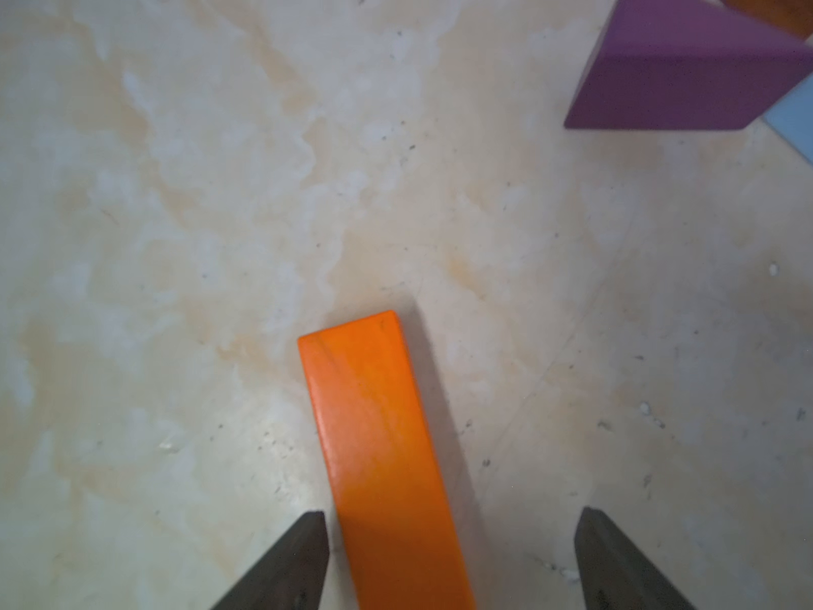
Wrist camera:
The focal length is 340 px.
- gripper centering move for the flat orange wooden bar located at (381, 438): 0.8 in to the left, 0.9 in up
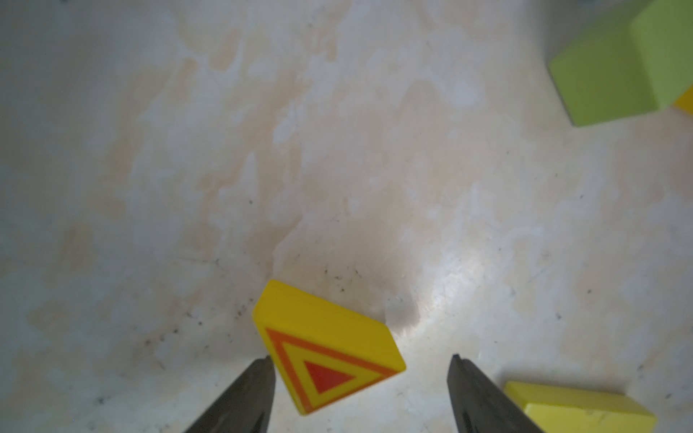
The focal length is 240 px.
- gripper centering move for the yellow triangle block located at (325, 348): 0.4 in to the left, 0.9 in up
